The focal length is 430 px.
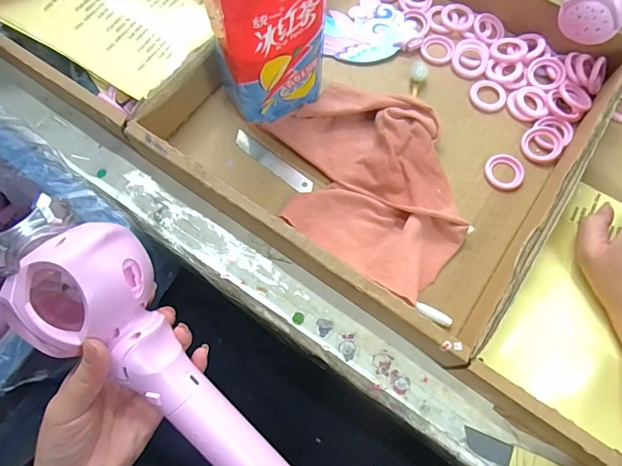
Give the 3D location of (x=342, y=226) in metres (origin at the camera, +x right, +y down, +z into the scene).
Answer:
(0.029, -0.006, 0.398)

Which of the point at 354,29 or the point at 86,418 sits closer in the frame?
the point at 86,418

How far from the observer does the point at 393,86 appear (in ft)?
1.525

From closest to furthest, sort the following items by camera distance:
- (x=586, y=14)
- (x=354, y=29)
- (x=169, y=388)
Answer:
(x=169, y=388), (x=586, y=14), (x=354, y=29)

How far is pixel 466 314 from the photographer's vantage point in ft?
1.228

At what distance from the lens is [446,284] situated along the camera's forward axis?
0.384 meters

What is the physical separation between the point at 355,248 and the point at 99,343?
22.1cm

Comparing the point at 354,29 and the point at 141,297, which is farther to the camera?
the point at 354,29

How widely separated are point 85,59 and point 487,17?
42.8cm

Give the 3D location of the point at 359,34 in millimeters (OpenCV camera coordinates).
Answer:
(54, -221, 477)

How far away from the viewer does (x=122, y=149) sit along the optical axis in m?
0.431

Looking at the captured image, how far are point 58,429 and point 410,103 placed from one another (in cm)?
39.3

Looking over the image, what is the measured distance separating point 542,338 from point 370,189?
20.8 cm

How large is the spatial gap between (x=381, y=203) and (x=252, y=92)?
0.155 metres

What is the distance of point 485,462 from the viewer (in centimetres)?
34.3

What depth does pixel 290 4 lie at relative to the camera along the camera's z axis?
0.314 m

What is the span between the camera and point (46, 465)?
275 millimetres

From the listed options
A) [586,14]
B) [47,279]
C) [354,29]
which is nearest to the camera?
[47,279]

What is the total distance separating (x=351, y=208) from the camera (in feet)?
1.315

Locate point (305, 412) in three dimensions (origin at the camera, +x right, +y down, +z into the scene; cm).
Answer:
(-0.6, 19.7, 47.2)

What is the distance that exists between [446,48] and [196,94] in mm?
276

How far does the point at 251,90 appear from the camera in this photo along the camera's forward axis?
383 mm

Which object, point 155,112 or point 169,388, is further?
point 155,112
